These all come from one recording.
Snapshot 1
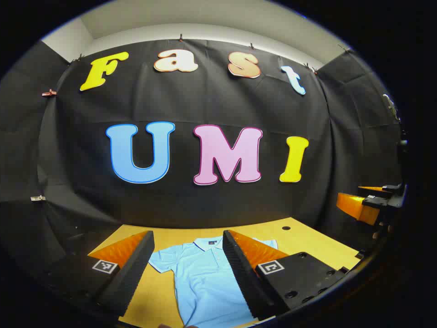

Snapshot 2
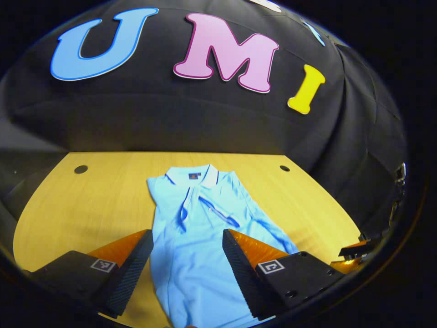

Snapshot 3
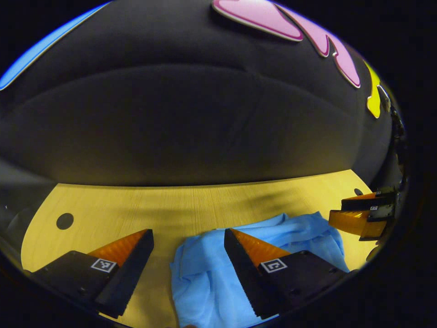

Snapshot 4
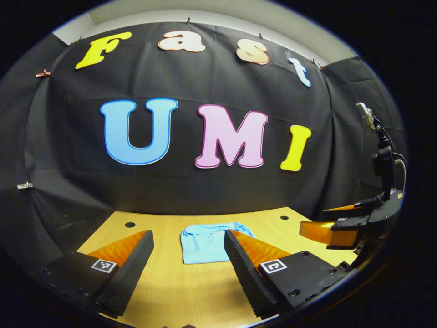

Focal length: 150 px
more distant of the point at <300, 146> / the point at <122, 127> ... The point at <300, 146>
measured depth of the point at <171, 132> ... 57 centimeters
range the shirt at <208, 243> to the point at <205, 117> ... 59 centimeters
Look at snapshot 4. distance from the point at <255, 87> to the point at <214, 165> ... 51 centimeters
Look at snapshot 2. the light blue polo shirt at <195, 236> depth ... 26 centimeters
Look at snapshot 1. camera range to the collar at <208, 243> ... 60 centimeters
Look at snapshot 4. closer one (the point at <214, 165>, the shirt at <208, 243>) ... The shirt at <208, 243>
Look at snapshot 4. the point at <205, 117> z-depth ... 60 centimeters
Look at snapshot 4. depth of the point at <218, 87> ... 59 centimeters
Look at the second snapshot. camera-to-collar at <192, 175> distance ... 44 centimeters
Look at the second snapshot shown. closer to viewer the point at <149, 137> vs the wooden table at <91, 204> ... The wooden table at <91, 204>
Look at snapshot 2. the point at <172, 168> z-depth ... 44 centimeters
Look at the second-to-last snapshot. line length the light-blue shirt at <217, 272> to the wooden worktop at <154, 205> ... 18 centimeters
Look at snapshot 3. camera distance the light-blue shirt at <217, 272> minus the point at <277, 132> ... -6 centimeters
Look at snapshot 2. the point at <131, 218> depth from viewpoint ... 25 centimeters
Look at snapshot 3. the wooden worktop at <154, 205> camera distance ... 25 centimeters
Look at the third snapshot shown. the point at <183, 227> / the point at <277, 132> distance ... 22 centimeters
